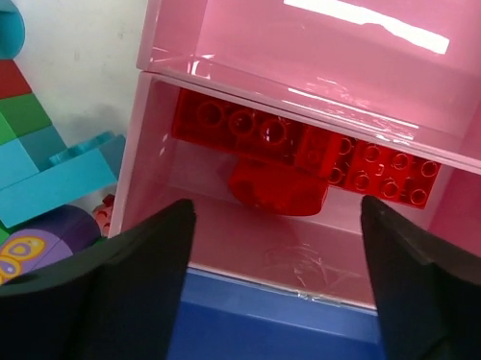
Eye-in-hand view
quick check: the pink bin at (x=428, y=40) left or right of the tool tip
Right, no doubt.
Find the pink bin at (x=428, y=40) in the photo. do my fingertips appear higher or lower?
In the photo, the fingertips appear lower than the pink bin at (x=428, y=40).
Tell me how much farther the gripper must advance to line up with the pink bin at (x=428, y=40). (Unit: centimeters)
Roughly 9.7 centimeters.
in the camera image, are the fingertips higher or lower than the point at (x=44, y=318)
In the camera image, the fingertips appear higher than the point at (x=44, y=318).
